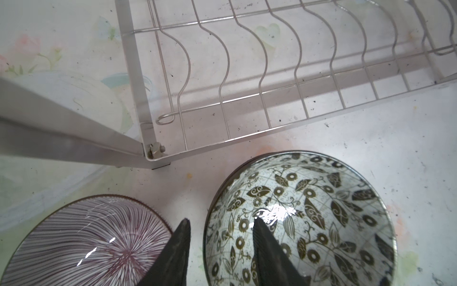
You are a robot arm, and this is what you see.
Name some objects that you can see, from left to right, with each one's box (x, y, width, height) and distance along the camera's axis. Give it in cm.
1. metal dish rack: [0, 0, 457, 169], 19.2 cm
2. floral patterned bowl: [0, 195, 172, 91], 14.2 cm
3. floral patterned bowl: [203, 151, 194, 135], 13.1 cm

